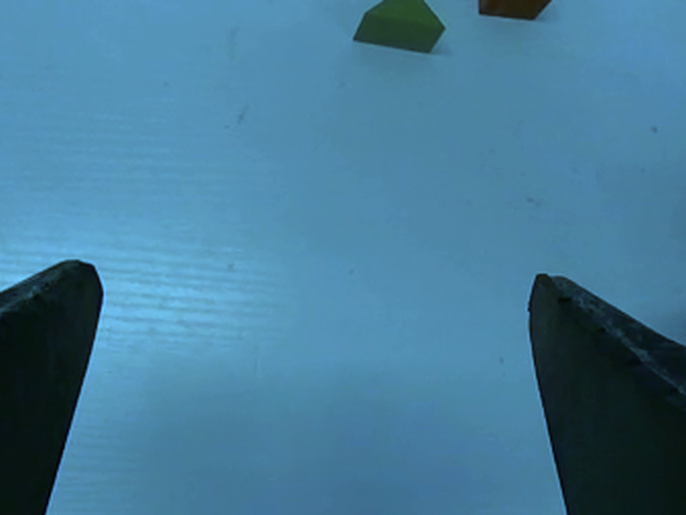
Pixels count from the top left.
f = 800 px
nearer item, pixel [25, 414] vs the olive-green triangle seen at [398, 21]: pixel [25, 414]
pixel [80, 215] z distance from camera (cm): 34.7
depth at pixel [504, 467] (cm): 36.2
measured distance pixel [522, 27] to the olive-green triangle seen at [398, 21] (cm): 7.6
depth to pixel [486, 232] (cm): 37.5
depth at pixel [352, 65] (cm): 37.5
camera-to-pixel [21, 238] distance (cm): 34.2
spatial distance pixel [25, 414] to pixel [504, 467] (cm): 27.8
